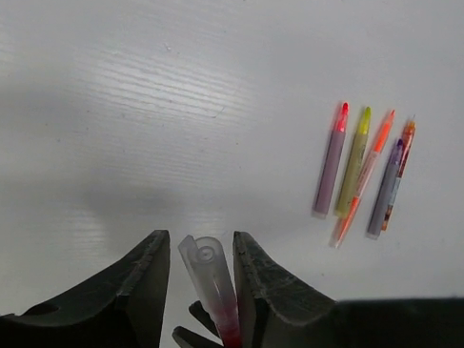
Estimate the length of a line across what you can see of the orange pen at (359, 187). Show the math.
Actual size ≈ 14.4 cm
Edges: (334, 246), (393, 111)
Apparent size = √((393 - 334)² + (246 - 111)²) = 147 px
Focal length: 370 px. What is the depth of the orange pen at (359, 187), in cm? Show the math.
Depth = focal length × actual size / apparent size = 370 × 14.4 / 147 = 36.2 cm
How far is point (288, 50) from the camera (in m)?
0.29
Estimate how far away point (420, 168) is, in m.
0.41
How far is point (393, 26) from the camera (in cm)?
33.5
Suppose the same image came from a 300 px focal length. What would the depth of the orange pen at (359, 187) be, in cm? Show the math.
Depth = focal length × actual size / apparent size = 300 × 14.4 / 147 = 29.4 cm
